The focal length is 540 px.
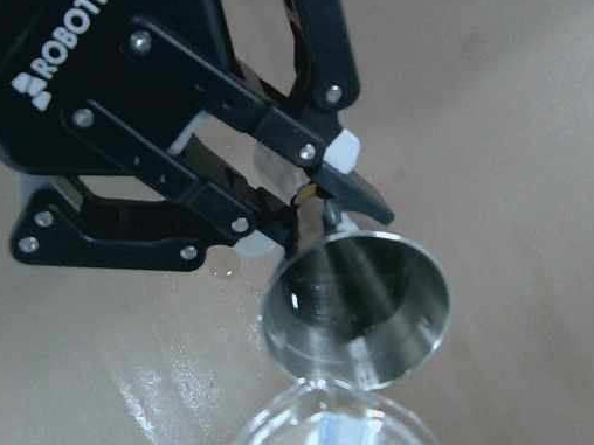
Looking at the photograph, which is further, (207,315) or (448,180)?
(207,315)

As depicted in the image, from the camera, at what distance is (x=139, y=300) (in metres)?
0.366

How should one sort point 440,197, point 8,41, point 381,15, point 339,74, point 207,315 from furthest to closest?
point 207,315, point 440,197, point 381,15, point 339,74, point 8,41

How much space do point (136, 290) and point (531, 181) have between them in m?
0.261

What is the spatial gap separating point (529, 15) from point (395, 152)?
105mm

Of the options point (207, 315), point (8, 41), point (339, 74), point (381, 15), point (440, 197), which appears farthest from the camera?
point (207, 315)

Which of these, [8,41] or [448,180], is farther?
[448,180]

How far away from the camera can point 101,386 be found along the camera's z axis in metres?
0.383

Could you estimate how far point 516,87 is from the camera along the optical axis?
0.315m

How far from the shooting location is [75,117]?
129mm

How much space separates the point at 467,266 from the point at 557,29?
0.482 ft

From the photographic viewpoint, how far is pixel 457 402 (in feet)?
1.192

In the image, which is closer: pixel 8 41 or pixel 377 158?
pixel 8 41

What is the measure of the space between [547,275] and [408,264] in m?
0.241

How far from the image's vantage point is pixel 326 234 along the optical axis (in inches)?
5.05

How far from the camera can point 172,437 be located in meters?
0.388

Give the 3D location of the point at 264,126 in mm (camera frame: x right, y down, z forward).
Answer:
(-9, -25, 142)

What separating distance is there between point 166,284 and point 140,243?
0.702 ft

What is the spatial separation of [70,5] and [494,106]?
10.30 inches

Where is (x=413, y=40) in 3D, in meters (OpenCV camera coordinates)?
(0.068, -0.106, 0.314)

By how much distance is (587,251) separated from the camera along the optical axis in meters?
0.334

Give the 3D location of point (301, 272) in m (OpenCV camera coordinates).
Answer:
(0.001, 0.013, 0.142)

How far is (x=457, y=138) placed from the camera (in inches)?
12.78
